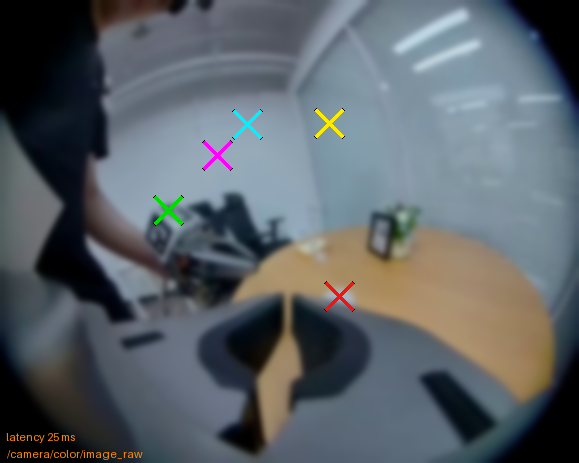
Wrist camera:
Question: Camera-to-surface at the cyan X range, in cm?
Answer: 163 cm.

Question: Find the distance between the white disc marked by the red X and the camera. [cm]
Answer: 24 cm.

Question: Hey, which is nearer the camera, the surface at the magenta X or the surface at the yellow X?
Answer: The surface at the yellow X.

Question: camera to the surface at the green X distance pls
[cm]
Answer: 18 cm.

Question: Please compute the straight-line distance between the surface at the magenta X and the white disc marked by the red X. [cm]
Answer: 206 cm.

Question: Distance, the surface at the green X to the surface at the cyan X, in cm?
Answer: 211 cm.

